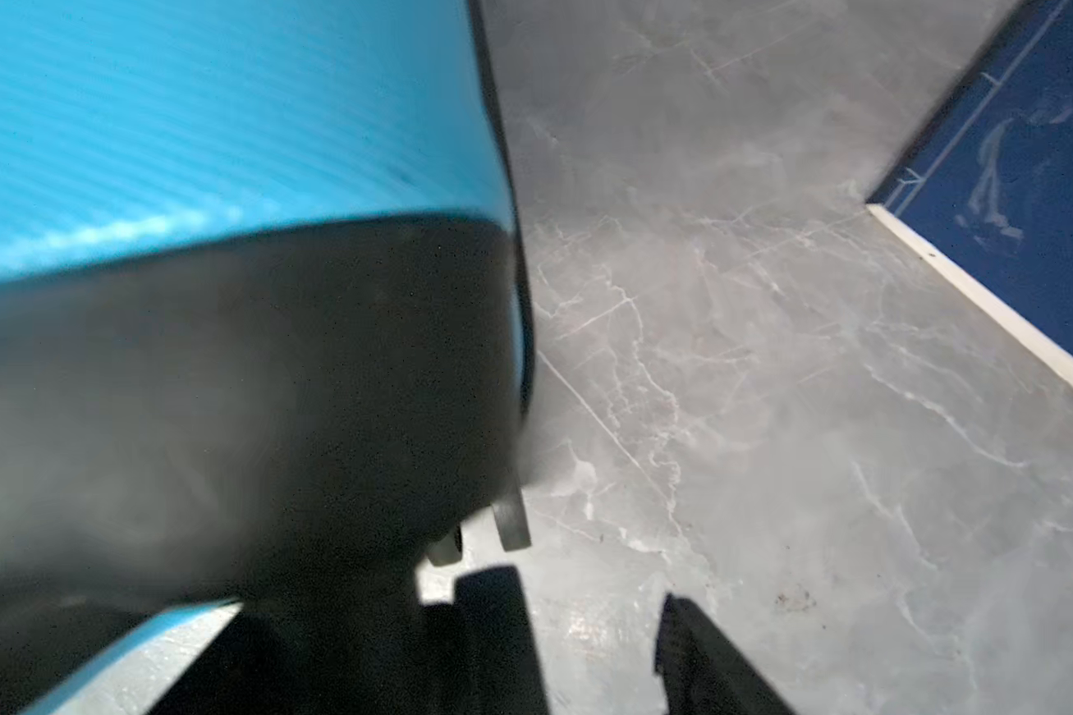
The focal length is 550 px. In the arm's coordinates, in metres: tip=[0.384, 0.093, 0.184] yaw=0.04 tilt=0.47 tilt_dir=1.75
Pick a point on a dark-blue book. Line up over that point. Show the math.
Dark-blue book: at (1071, 179)
Spot straight below the gripper: (482, 424)
Offset right in the image ≈ 0.253 m
Offset up in the image ≈ 0.103 m
Image right, in the arm's axes = (cos(yaw), sin(yaw)) = (cos(0.04), sin(0.04)) = (0.999, 0.040)
Image up, in the arm's axes = (-sin(yaw), cos(yaw)) = (-0.040, 0.999)
Move = offset right · image right + offset up · image up = 0.253 · (0.999, 0.040) + 0.103 · (-0.040, 0.999) = (0.249, 0.113) m
Goal = tip + move = (0.384, 0.093) + (0.249, 0.113) = (0.633, 0.206) m
Length of the move = √(0.249² + 0.113²) = 0.273 m
Lined up before the move (within 0.02 m)? 0.273 ≥ 0.02, so no
